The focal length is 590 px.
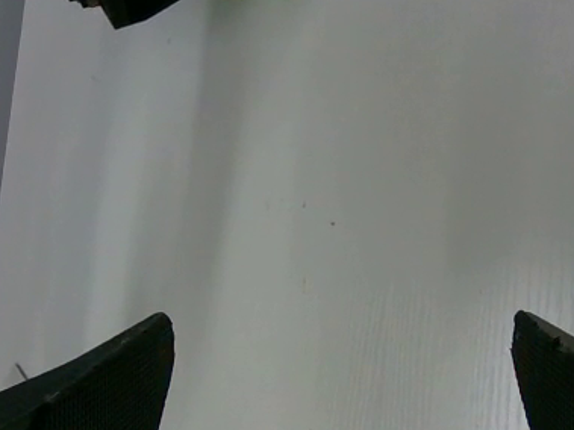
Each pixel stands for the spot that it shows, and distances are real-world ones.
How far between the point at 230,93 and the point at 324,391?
242mm

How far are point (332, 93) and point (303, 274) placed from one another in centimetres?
12.4

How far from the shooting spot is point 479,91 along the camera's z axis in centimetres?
32.5

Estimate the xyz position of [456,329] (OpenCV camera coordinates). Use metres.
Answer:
(0.093, 0.063, 0.316)

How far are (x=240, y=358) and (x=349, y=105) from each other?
197mm

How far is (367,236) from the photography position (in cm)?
36.6

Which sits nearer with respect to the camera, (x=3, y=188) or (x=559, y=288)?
(x=559, y=288)

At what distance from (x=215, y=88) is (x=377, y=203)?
0.194m

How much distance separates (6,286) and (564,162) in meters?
0.651

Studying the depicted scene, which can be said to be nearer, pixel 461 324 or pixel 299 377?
pixel 461 324

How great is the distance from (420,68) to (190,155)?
0.730ft

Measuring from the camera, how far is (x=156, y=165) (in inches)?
21.13

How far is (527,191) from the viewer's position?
298 mm

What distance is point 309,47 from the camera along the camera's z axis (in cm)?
42.2

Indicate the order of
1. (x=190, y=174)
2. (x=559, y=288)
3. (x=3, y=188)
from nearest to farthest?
(x=559, y=288) < (x=190, y=174) < (x=3, y=188)

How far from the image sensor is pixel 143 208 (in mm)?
544

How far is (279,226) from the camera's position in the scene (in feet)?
1.383

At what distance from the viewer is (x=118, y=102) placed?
1.949ft

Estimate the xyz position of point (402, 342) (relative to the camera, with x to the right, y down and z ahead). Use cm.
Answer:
(6.8, 7.5, 33.9)

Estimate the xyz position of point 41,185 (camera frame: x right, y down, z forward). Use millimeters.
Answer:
(-272, -32, 691)

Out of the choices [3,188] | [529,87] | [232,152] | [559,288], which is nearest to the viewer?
[559,288]

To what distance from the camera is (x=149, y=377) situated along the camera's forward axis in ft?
0.434

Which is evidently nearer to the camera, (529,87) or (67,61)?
(529,87)
